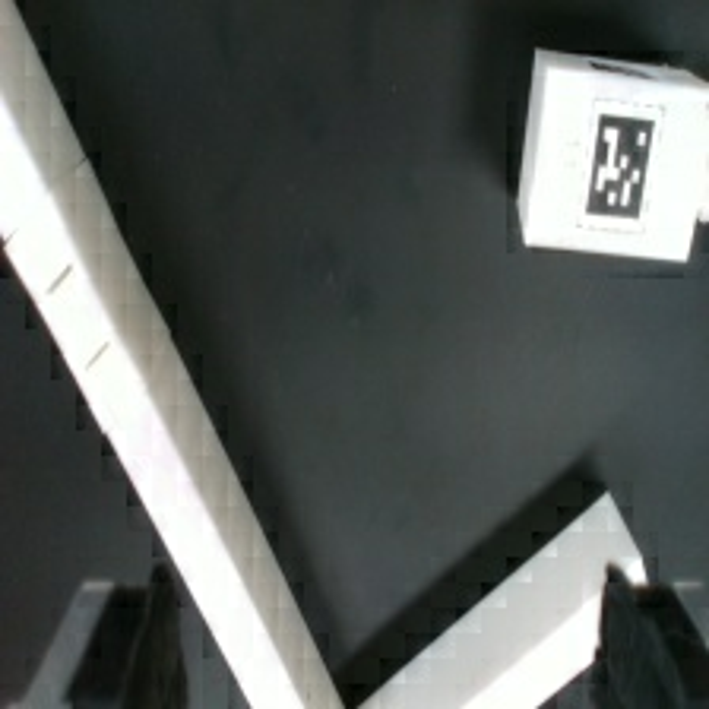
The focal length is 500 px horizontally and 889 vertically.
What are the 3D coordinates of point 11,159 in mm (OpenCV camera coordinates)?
(-116, -36, 167)

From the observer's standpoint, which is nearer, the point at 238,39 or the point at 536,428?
the point at 238,39

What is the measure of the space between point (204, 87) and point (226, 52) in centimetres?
1.2

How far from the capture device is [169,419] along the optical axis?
19.8cm

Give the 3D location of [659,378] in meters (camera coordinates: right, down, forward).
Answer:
(0.142, 0.008, 0.237)

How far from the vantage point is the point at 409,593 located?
0.259m

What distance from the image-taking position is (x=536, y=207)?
179 millimetres

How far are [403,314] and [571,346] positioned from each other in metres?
0.079

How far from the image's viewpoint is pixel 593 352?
9.12 inches

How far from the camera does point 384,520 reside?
0.247 metres

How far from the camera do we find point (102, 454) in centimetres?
23.0

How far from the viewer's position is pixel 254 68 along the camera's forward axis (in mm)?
195

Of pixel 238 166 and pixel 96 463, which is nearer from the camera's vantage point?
pixel 238 166

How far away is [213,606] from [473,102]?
161mm

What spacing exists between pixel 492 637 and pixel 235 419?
13.8cm

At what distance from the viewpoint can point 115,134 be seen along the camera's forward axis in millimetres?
198

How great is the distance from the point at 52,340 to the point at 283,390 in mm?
99

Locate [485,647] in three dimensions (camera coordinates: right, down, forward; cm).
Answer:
(6.2, 8.2, 24.6)

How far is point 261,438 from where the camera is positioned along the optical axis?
0.764 feet

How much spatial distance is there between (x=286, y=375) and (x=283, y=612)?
65mm
